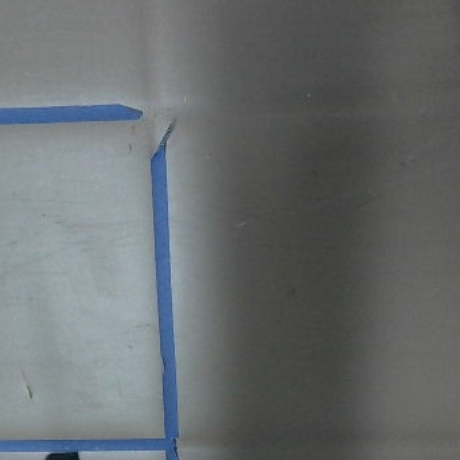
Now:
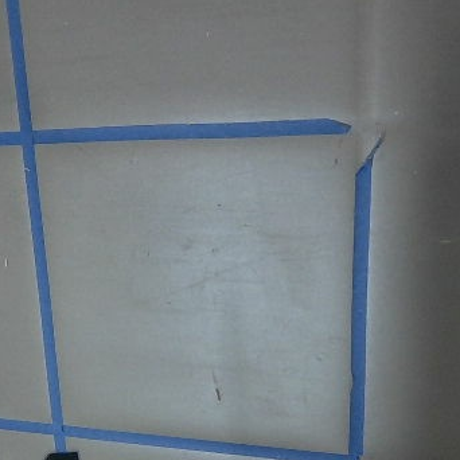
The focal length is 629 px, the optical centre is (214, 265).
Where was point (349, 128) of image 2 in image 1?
[140, 114]
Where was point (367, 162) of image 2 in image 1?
[161, 148]
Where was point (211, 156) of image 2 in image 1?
[1, 144]
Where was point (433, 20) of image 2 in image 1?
[215, 7]
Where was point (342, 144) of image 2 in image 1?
[135, 130]
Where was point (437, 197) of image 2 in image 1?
[230, 181]
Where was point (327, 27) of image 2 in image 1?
[111, 10]
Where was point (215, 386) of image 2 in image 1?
[26, 384]
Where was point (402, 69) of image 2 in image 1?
[188, 55]
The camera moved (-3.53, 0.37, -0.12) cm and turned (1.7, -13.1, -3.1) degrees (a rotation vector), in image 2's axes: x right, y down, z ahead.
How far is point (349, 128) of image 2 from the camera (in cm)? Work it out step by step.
Match in image 1: (140, 114)
Lens distortion: small
Corrected for the turn = (140, 114) rotated by (-1.7, 13.1, 3.1) degrees = (292, 134)
Shift in x = 292 - 349 = -57 px
Pixels from centre = 292 - 214 = 78 px
Depth = (focal length * move right - pixels from centre * move ahead) / shift = (629 * (-3.53) - 78 * (-0.12)) / (-57) = (-2220.37 - (-9.36)) / (-57) = -2211.01 / (-57) = 38.8 cm
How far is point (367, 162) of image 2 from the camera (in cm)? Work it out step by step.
Match in image 1: (161, 148)
Lens distortion: small
Corrected for the turn = (161, 148) rotated by (-1.7, 13.1, 3.1) degrees = (311, 168)
Shift in x = 311 - 367 = -56 px
Pixels from centre = 311 - 214 = 97 px
Depth = (focal length * move right - pixels from centre * move ahead) / shift = (629 * (-3.53) - 97 * (-0.12)) / (-56) = (-2220.37 - (-11.64)) / (-56) = -2208.73 / (-56) = 39.4 cm
